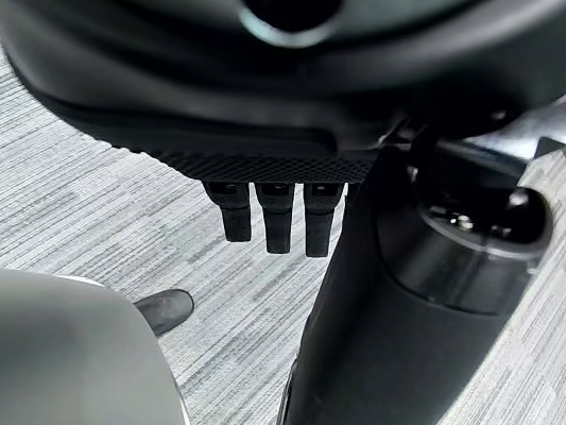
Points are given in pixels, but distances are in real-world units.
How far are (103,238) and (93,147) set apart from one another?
0.512 ft

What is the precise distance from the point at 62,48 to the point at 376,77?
0.148 feet

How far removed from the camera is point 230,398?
1.776 feet

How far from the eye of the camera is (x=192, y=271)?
0.573m

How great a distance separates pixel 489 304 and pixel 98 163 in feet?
2.077

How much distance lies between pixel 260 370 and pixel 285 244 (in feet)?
1.523

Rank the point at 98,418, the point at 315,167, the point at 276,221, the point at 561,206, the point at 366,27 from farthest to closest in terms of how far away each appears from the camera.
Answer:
the point at 561,206 > the point at 276,221 > the point at 98,418 > the point at 315,167 > the point at 366,27

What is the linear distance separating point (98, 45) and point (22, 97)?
66.9cm

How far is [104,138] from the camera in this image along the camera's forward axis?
0.220 ft

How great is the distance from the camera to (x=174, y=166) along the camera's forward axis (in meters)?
0.091

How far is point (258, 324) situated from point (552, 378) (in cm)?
81.6

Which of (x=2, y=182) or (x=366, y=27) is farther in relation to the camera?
(x=2, y=182)

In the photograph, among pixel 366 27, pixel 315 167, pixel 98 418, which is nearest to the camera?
pixel 366 27

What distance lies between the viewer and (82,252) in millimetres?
536

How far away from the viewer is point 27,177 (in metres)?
0.541

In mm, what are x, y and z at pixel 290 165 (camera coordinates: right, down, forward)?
(2, -12, 87)

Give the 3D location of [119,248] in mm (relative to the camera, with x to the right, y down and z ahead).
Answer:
(-268, 60, 552)

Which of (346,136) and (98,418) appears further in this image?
(98,418)

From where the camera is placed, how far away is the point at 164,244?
57.1 centimetres

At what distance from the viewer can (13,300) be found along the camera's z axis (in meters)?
0.138

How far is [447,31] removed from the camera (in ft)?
0.135

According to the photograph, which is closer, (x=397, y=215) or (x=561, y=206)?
(x=397, y=215)

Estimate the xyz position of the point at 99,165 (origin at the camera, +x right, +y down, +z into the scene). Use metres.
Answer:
(-0.304, -0.077, 0.573)
